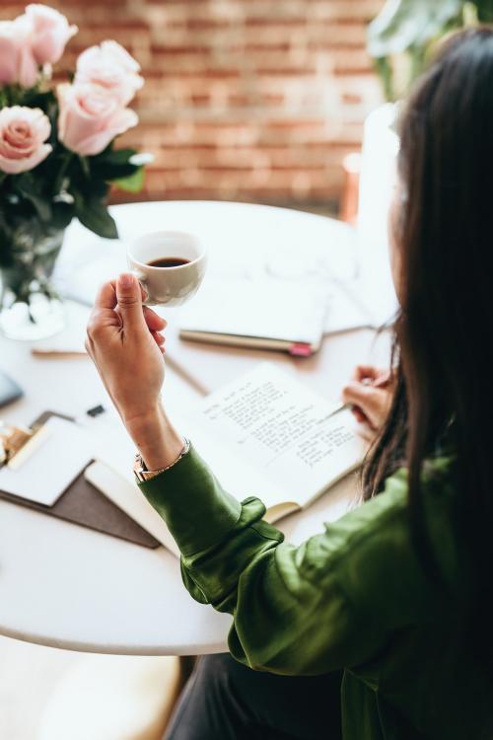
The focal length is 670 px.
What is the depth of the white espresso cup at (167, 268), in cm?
97.0
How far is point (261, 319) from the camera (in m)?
1.220
